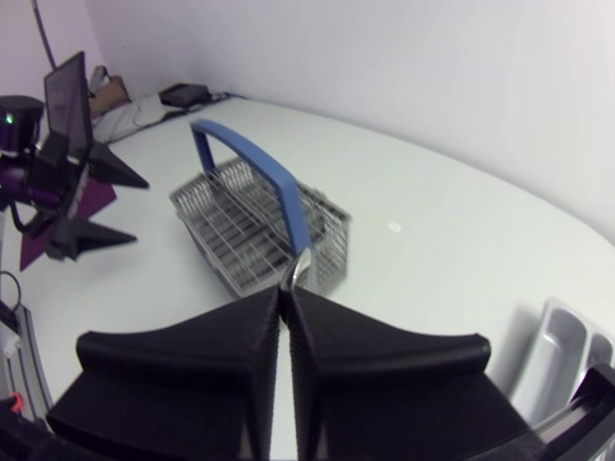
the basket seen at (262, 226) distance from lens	0.324 m
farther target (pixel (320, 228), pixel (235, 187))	pixel (235, 187)
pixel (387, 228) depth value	0.464 m
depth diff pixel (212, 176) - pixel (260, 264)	0.108 m
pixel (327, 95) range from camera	0.732 m
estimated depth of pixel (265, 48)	0.742 m
